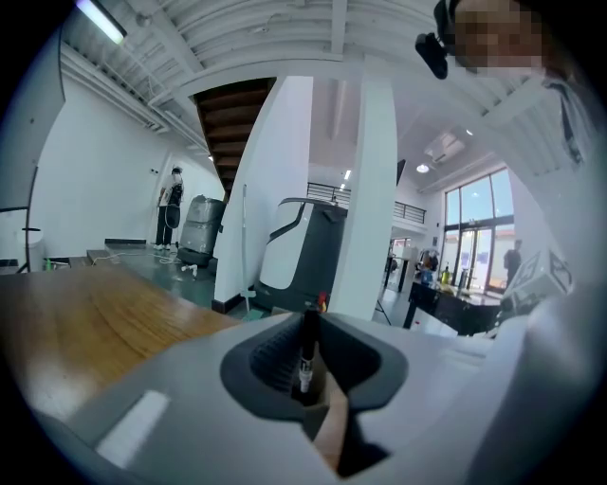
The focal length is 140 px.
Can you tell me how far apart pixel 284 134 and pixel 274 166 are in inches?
18.16

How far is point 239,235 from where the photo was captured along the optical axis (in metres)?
1.02

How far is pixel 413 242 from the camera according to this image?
19.817 feet

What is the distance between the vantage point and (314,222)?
115.4 cm

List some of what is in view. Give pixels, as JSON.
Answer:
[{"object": "slim black pen", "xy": [306, 349]}]

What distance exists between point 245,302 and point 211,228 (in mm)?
1341

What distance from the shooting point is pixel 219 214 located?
6.582 feet

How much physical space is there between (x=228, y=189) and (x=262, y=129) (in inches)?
78.48

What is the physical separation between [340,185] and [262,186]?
17.268 ft

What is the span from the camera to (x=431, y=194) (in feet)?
18.55

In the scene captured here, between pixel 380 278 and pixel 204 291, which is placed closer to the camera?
pixel 380 278

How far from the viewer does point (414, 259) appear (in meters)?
5.83

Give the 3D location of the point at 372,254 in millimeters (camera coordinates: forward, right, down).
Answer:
(691, 337, 62)

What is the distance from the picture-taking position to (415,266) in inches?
224.72

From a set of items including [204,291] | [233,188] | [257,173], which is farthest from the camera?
[204,291]

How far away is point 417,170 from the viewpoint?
5297mm

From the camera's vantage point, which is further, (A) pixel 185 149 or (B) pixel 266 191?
(A) pixel 185 149

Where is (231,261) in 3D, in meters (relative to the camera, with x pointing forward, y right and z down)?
(0.992, -0.553, 0.147)
